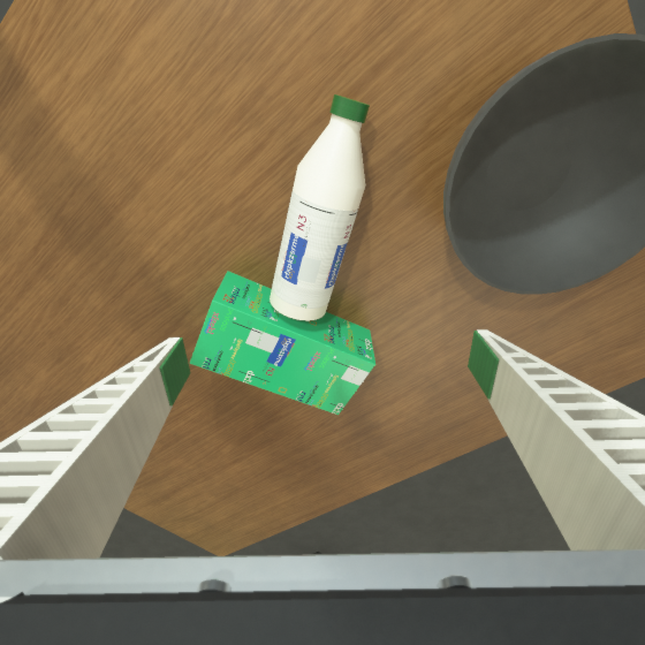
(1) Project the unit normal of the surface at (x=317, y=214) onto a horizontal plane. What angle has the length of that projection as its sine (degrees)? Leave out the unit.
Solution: 11
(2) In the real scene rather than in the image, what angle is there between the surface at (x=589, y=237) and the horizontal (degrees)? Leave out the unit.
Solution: 59
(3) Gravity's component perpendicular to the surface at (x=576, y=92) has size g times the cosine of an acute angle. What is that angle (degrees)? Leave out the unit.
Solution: 39
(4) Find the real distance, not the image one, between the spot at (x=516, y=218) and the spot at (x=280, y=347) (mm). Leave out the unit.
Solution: 275
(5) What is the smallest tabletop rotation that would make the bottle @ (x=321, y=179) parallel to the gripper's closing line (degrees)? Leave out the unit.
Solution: 74
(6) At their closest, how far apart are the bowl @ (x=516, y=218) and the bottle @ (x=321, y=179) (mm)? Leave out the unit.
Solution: 67
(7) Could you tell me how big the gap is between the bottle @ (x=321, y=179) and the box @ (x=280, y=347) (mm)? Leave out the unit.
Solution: 7
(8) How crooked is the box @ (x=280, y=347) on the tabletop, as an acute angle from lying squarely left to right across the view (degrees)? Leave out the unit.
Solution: 26
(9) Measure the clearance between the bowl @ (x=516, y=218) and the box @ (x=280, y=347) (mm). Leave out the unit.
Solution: 137
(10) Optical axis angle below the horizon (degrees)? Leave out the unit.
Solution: 56
